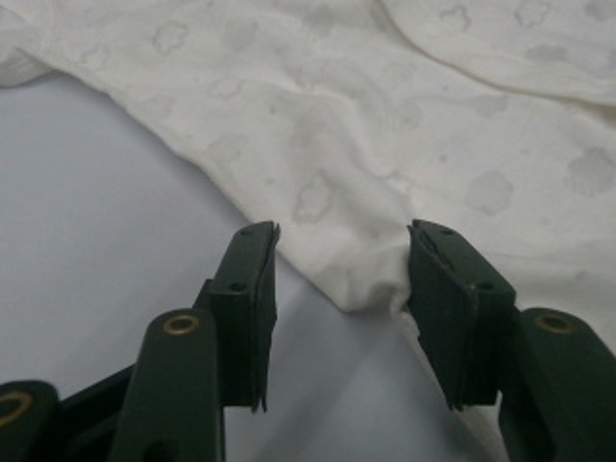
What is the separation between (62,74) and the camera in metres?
0.185

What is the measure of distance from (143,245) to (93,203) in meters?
0.028

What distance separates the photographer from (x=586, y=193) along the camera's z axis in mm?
133

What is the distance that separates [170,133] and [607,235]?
0.490ft

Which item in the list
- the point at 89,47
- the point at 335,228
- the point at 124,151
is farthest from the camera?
the point at 89,47

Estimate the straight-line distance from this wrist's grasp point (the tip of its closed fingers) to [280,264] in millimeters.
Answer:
18

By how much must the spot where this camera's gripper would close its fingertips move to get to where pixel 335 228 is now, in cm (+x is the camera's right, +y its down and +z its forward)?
(0.0, -0.7, 1.1)

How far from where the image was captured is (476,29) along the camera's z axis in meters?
0.188

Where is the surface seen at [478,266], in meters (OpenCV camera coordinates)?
(0.032, 0.007, 0.080)

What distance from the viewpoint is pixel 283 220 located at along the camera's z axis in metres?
0.127

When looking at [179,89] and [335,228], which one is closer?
[335,228]

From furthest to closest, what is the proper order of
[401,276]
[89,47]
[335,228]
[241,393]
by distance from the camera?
[89,47] → [335,228] → [401,276] → [241,393]

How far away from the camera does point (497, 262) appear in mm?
111

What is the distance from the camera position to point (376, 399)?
0.365ft

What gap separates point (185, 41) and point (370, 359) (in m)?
0.160

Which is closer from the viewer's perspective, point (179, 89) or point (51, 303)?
point (51, 303)

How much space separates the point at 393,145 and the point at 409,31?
69 mm

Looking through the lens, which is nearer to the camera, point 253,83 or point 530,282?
point 530,282

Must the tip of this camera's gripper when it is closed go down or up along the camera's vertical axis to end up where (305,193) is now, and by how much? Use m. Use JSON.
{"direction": "up", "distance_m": 0.018}

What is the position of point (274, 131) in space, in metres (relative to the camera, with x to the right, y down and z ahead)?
(-0.013, -0.037, 0.157)

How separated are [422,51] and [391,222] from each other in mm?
105

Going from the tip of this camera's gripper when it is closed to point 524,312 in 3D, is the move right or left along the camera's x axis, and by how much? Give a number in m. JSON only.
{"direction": "right", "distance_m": 0.029}

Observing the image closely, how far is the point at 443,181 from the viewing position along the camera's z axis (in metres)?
0.139

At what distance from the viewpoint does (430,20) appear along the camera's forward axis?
0.189m

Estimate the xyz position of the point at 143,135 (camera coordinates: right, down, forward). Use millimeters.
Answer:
(-65, -38, 163)

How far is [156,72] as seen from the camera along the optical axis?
18.1cm
